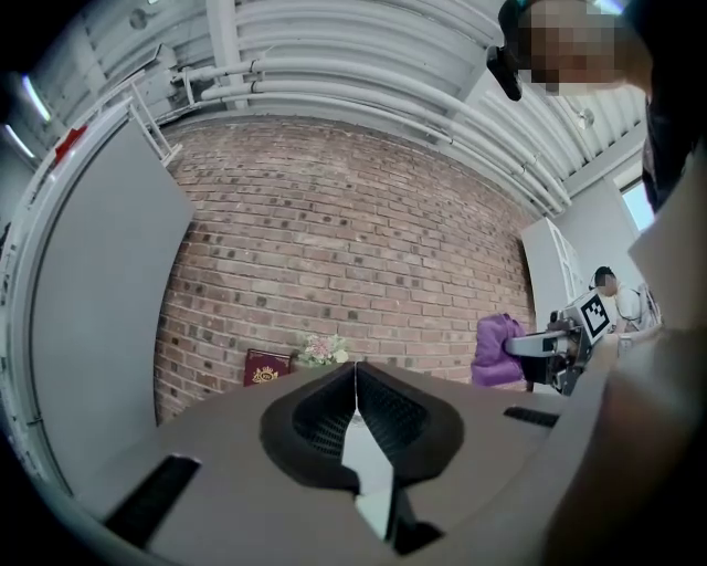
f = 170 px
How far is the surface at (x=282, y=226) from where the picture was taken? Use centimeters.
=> 70.8 cm
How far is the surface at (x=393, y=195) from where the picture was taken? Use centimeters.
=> 88.4 cm
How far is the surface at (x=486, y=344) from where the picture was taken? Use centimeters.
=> 21.6 cm
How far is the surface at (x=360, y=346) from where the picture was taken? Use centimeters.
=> 63.9 cm
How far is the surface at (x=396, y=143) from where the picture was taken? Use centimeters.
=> 106.3 cm
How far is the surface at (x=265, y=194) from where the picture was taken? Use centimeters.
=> 73.5 cm
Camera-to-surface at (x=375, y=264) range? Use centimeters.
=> 74.4 cm
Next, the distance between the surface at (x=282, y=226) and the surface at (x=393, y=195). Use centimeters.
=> 63.1 cm
